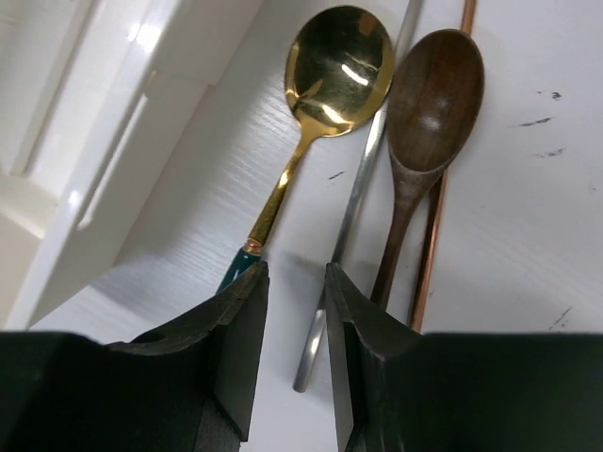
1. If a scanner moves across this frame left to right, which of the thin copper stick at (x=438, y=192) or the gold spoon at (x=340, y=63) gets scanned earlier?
the gold spoon
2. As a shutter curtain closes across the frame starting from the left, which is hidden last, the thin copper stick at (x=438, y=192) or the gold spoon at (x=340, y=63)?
the thin copper stick
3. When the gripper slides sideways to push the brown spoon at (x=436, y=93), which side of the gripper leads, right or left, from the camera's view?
right
